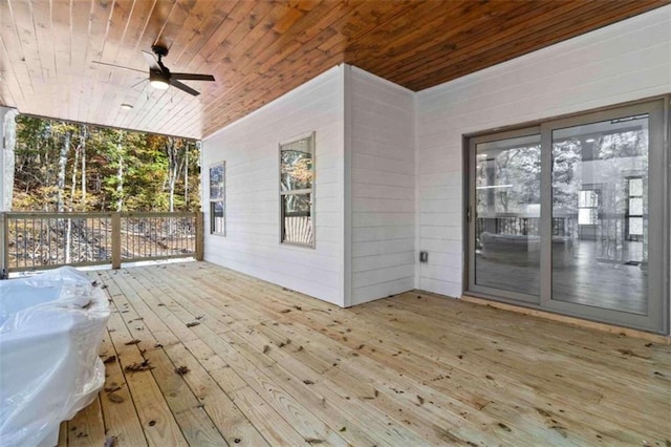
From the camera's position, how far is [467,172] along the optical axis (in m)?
3.88

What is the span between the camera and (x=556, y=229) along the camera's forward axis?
317 cm

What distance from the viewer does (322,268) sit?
383 cm

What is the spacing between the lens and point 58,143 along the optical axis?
1022cm

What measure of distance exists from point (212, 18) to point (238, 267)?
409 cm

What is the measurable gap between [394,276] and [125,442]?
3.19 metres

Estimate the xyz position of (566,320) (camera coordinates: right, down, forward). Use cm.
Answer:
(230, 97, 302)

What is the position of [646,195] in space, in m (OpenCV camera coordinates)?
(2.76, -0.25, 2.69)

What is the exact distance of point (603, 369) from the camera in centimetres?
210

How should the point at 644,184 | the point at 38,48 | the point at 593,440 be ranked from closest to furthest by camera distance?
the point at 593,440, the point at 644,184, the point at 38,48

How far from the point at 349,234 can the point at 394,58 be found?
201cm

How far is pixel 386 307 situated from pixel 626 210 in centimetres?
247

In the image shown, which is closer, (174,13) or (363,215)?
(174,13)

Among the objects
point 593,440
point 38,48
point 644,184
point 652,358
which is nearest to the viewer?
point 593,440

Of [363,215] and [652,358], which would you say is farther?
[363,215]

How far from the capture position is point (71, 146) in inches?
412

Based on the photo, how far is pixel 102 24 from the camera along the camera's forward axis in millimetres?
2803

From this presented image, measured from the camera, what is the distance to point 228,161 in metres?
6.16

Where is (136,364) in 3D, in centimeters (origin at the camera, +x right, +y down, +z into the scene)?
(-143, 102, 219)

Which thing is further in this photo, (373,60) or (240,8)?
(373,60)

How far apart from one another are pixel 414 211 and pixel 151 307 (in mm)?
3554

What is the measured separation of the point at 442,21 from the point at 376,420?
10.2 feet

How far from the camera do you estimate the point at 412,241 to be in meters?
4.27
